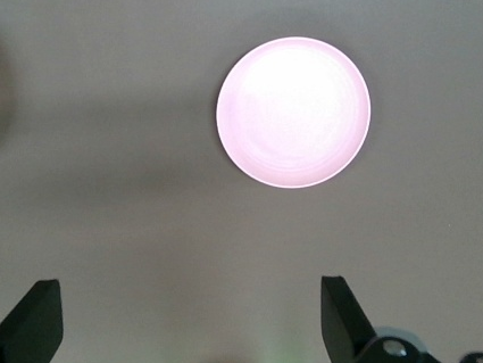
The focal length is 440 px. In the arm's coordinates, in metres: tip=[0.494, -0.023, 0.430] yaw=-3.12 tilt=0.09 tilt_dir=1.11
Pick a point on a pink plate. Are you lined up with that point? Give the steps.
Pink plate: pixel (292, 113)
Where the gripper would land: (223, 107)
Error right in the picture ~ 0.092 m
Error up in the picture ~ -0.010 m
Picture right, in the arm's axes = (cos(yaw), sin(yaw)) = (cos(-3.12), sin(-3.12)) = (-1.000, -0.022)
Picture up, in the arm's axes = (-sin(yaw), cos(yaw)) = (0.022, -1.000)
Move = error right * picture right + error up * picture up = 0.092 * (-1.000, -0.022) + (-0.010) * (0.022, -1.000) = (-0.092, 0.008) m
Target = tip + move = (0.494, -0.023) + (-0.092, 0.008) = (0.402, -0.015) m
Distance to move = sqrt((-0.092)**2 + 0.008**2) = 0.092 m
Lined up (within 0.02 m)? 0.092 >= 0.02, so no
